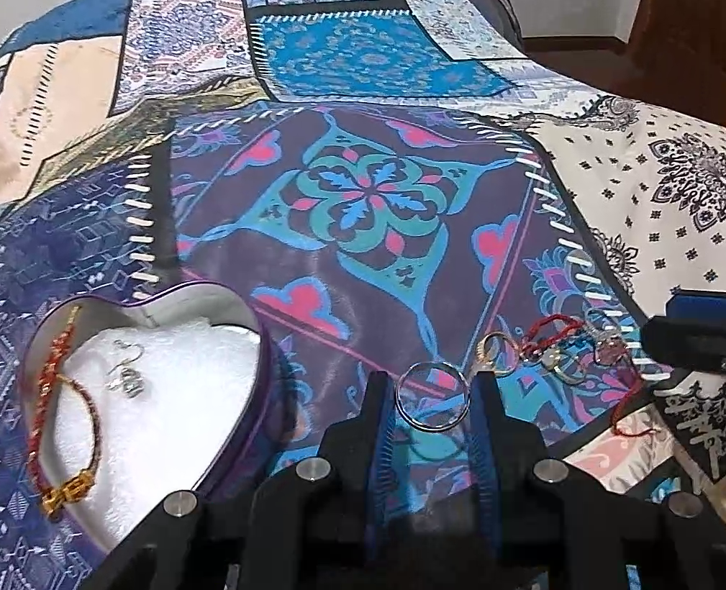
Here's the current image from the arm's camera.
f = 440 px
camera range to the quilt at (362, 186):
0.205 metres
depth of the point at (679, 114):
0.267 metres
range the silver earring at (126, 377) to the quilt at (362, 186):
0.133 metres
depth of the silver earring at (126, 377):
0.142 metres
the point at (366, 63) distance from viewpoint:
0.446 metres
